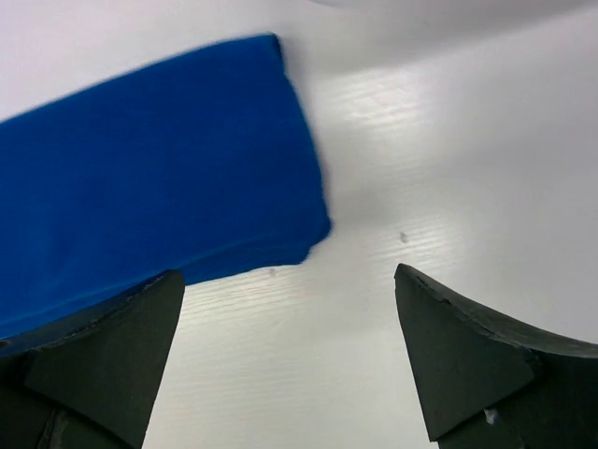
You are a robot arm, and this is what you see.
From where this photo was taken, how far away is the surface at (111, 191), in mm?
242mm

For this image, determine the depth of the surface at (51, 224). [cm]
25cm

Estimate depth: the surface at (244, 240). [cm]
24cm

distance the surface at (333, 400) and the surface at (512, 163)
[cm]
20cm

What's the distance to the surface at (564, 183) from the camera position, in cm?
22cm

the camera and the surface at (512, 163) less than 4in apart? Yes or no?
no

